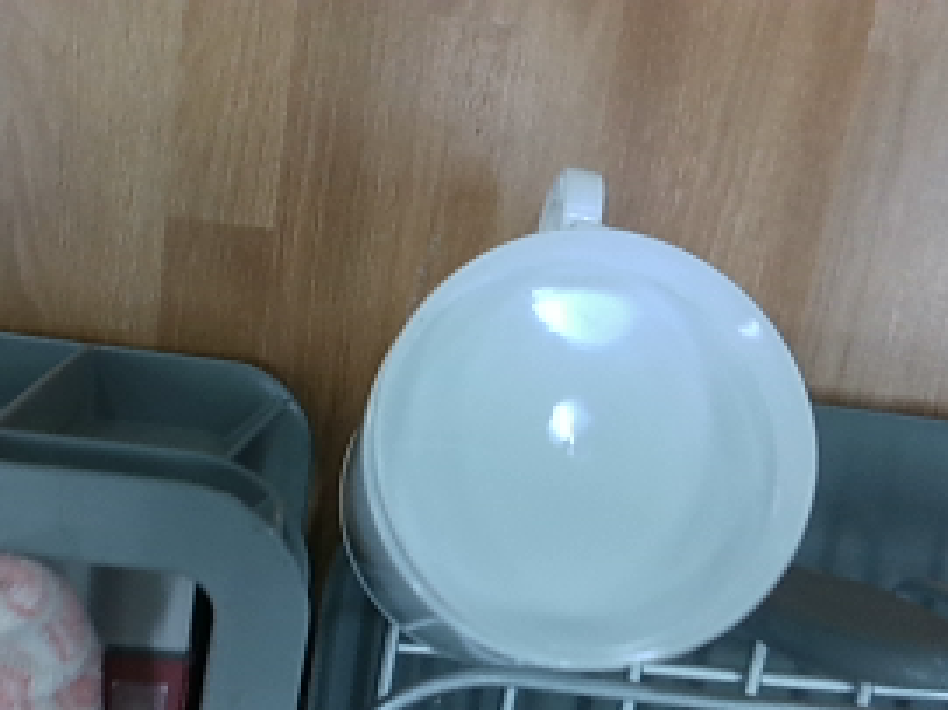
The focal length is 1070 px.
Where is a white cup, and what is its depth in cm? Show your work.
Position in the image: (582, 473)
Edge pixels: (407, 322), (751, 609)
Apparent span = √((751 − 407)² + (609 − 322)²) = 448 px
Actual span ≈ 6.5 cm
Distance from the camera = focal length × actual span ÷ apparent span = 1070 × 6.5 ÷ 448 = 15.5 cm
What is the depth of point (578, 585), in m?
0.159
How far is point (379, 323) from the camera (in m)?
0.287
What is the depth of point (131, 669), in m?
0.214
